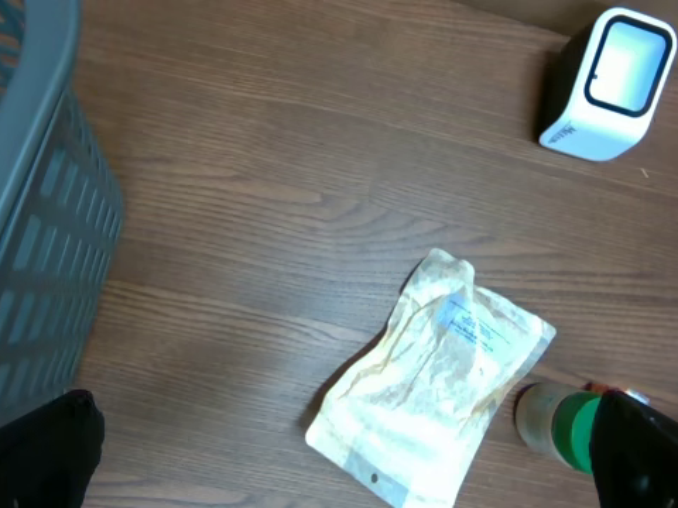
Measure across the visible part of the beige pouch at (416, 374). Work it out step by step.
Actual size ≈ 12.3 cm
Edge pixels: (376, 346), (488, 425)
Size in pixels = sqrt((488 - 376)^2 + (425 - 346)^2) = 137 px
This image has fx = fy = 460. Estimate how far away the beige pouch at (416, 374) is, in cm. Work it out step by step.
Depth = focal length * actual size / size in pixels = 460 * 12.3 / 137 = 41.3 cm
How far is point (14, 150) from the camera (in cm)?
16.0
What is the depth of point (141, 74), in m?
0.447
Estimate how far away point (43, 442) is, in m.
0.079
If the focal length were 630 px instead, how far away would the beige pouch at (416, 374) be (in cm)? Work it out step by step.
Depth = focal length * actual size / size in pixels = 630 * 12.3 / 137 = 56.6 cm
